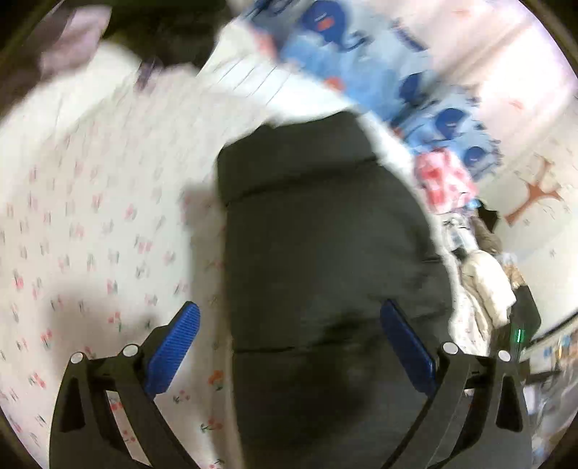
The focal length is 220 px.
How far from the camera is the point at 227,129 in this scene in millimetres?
344

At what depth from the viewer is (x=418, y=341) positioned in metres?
0.071

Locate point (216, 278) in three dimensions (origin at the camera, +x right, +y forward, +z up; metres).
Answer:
(-0.078, 0.225, -0.040)

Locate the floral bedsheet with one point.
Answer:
(90,217)

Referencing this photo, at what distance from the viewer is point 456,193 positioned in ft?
2.599

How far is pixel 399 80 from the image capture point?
0.728 meters

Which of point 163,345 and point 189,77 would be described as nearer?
point 163,345

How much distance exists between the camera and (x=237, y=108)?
0.400 meters

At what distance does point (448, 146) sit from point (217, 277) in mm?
1228

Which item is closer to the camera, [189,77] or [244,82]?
[189,77]

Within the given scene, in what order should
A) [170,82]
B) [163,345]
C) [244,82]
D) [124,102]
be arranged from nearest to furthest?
[163,345]
[124,102]
[170,82]
[244,82]

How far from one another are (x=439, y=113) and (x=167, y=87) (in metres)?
1.077

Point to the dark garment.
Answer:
(318, 231)

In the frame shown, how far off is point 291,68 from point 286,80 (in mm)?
220

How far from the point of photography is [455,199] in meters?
0.761

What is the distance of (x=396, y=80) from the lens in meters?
0.732

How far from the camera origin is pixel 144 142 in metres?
0.236

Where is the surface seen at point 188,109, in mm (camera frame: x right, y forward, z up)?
(-186, 322, 240)

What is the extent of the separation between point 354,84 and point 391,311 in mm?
1002
